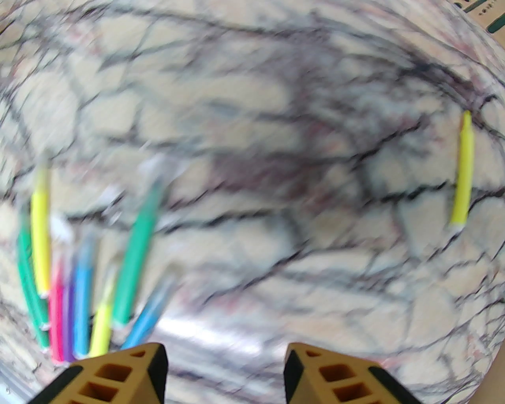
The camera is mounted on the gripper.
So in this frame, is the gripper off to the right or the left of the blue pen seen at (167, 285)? right
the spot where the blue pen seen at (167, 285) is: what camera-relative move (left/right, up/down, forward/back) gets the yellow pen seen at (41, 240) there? right by 123 millimeters, down by 29 millimeters and back by 1 millimeter
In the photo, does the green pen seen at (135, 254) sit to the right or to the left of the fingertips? left
